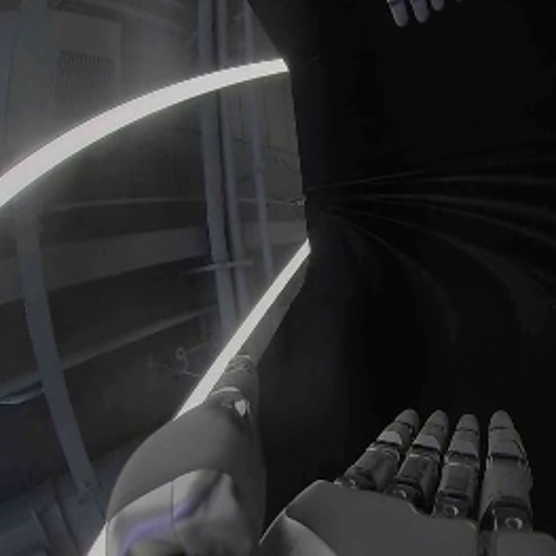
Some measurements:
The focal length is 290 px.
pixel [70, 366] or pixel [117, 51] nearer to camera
Pixel [70, 366]
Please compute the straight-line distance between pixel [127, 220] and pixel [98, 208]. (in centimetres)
23 cm
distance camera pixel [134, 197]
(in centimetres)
198 cm
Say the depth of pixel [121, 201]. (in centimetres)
190 cm
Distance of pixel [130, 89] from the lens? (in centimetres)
207 cm
